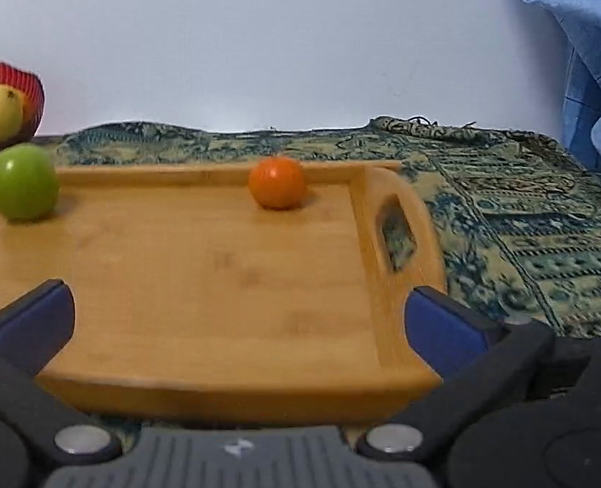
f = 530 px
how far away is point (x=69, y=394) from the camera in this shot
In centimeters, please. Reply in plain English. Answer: 20.7 cm from the camera.
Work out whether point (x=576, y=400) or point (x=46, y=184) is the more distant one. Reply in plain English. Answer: Point (x=46, y=184).
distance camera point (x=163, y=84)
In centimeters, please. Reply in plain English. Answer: Depth: 75.9 cm.
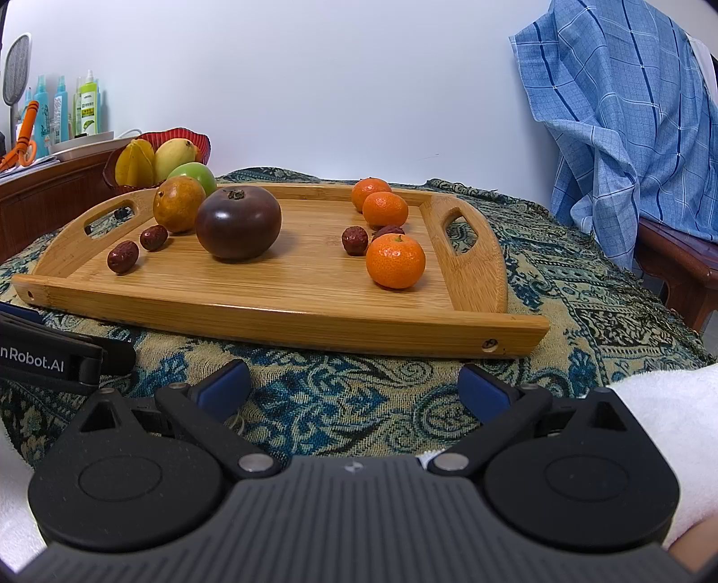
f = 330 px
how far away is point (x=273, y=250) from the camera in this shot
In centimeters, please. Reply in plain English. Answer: 25.0 cm from the camera.
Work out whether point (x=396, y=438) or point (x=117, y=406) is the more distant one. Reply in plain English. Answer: Point (x=396, y=438).
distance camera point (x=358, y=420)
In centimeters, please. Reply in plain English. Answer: Depth: 13.7 cm.
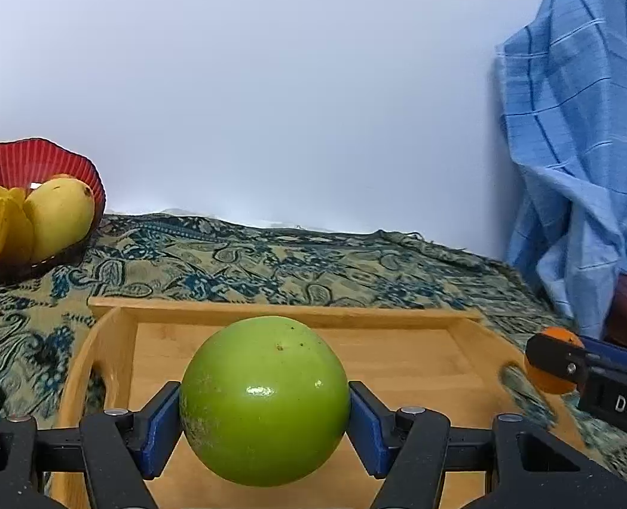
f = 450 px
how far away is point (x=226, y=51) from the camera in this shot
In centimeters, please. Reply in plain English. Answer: 62.0 cm from the camera.
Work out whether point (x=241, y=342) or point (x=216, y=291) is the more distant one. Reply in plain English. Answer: Point (x=216, y=291).
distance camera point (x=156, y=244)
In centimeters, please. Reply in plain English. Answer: Depth: 52.7 cm.
